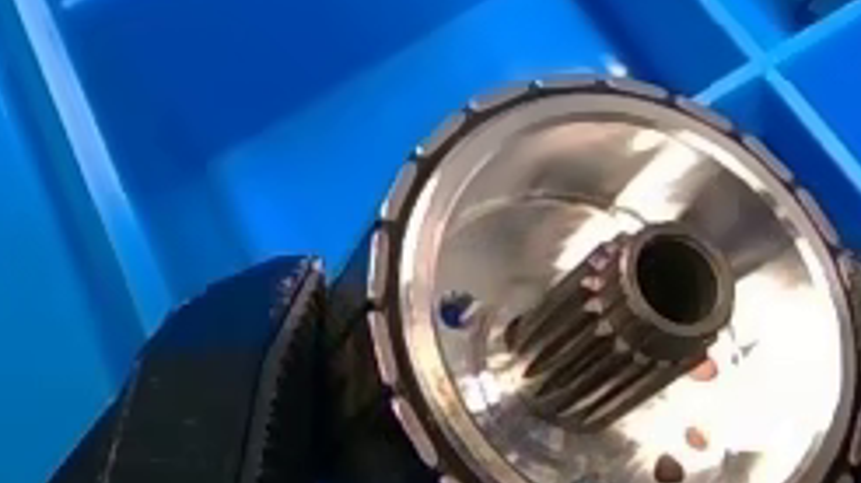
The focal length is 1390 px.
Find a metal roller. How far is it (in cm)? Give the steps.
Pixel: (589, 313)
Edges: (337, 358), (852, 358)
Apparent size = 852 - 337 = 515 px
Actual size ≈ 3.4 cm
Depth = focal length · actual size / apparent size = 1390 · 3.4 / 515 = 9.2 cm
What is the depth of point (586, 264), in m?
0.091
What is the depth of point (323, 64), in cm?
17.0
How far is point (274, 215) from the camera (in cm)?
16.8
